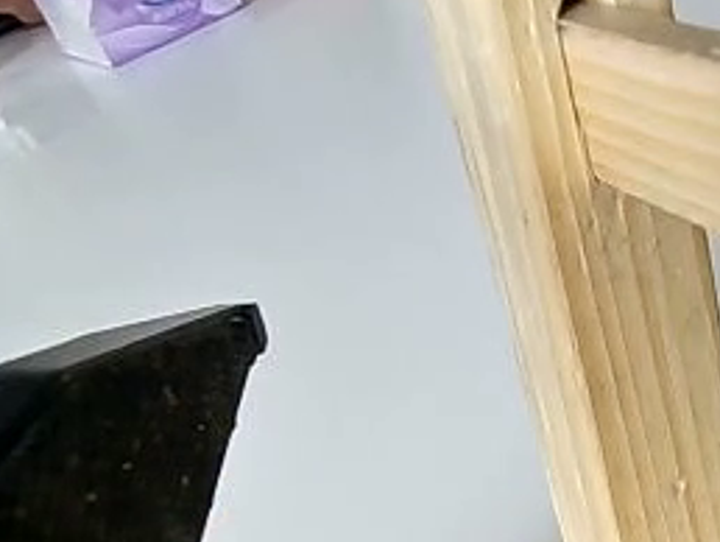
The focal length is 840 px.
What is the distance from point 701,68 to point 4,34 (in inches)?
34.95

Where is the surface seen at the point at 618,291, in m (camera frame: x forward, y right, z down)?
(0.141, 0.044, 0.004)

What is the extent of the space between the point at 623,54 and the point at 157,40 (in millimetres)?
640

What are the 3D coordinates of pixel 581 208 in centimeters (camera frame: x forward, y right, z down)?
(13.5, 3.6, -1.0)

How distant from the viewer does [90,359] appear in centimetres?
7.8

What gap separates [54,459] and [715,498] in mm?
133

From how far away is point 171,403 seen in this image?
0.088 meters

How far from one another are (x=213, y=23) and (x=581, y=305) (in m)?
0.641

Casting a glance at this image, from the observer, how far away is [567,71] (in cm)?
12.7

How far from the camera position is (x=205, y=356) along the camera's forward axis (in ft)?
0.310

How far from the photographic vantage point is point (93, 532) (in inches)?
2.94

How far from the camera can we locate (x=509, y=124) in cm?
12.9

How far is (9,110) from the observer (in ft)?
2.271

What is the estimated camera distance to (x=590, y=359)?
0.468ft

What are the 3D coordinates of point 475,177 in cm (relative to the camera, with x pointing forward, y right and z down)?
(14.6, 2.0, -1.6)

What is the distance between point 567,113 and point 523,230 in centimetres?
2.1

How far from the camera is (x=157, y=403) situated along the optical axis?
0.085 metres
